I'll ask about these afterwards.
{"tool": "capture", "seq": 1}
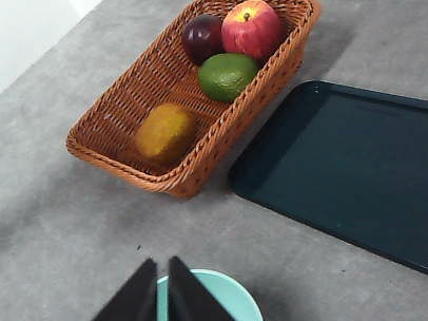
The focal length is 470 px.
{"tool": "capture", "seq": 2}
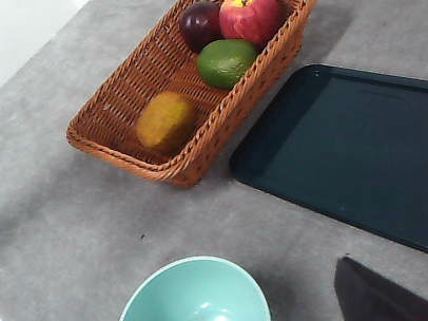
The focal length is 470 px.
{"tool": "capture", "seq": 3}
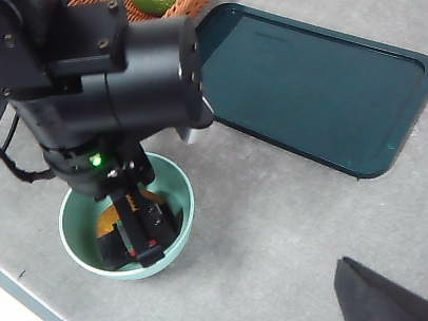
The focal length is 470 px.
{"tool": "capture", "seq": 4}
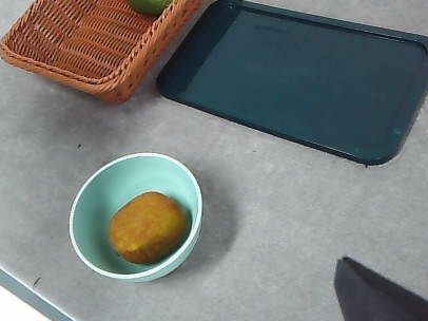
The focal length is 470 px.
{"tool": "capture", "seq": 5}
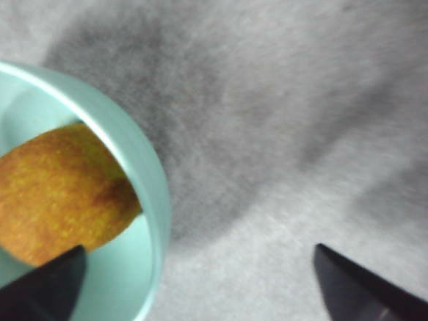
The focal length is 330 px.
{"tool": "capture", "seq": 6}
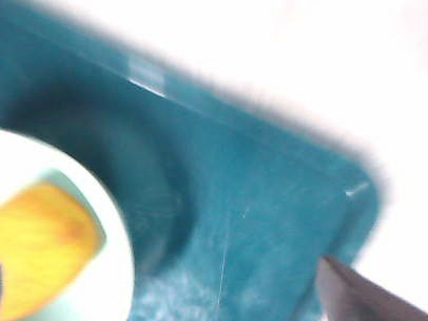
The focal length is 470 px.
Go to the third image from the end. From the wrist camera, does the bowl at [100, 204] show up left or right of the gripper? Left, that's it.
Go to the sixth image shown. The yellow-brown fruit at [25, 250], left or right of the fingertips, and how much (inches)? About 2.3 inches left, I think.
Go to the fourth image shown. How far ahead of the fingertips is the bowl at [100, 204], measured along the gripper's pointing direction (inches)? About 11.9 inches.
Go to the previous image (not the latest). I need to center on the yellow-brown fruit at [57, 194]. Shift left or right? I'd say left.
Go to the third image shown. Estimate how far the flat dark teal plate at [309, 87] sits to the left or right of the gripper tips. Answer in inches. Close to 6.2 inches right.
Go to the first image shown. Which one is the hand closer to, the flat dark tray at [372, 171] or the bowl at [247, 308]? closer: the bowl
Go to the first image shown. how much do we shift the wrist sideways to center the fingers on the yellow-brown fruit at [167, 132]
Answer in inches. About 0.3 inches right, I think.
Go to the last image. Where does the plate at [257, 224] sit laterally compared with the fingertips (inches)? Close to 1.9 inches right.
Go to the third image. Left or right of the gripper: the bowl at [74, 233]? It's left for the bowl at [74, 233].
